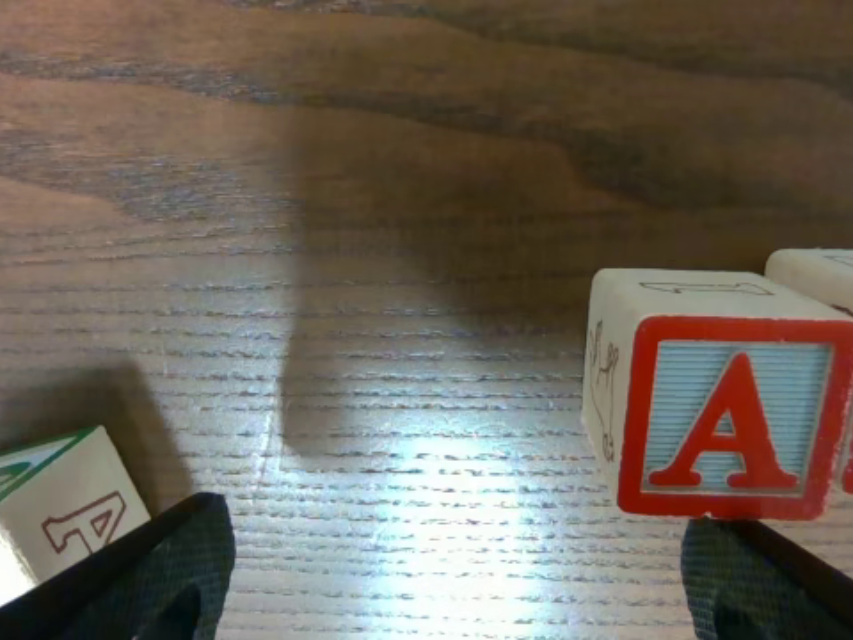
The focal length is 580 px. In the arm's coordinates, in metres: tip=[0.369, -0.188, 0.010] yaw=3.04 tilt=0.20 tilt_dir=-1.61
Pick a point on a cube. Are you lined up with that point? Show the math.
Cube: pixel (722, 356)
Going straight down, the gripper lands at: (449, 465)
Offset right in the image ≈ 0.036 m
Offset up in the image ≈ 0.034 m
Image right, in the arm's axes = (cos(yaw), sin(yaw)) = (cos(3.04), sin(3.04)) = (-0.995, 0.101)
Image up, in the arm's axes = (-sin(yaw), cos(yaw)) = (-0.101, -0.995)
Move = offset right · image right + offset up · image up = 0.036 · (-0.995, 0.101) + 0.034 · (-0.101, -0.995) = (-0.039, -0.030) m
Target = tip + move = (0.369, -0.188) + (-0.039, -0.030) = (0.330, -0.218) m
Distance to move = √((-0.039)² + (-0.030)²) = 0.049 m
Lined up (within 0.02 m)? 0.049 ≥ 0.02, so no
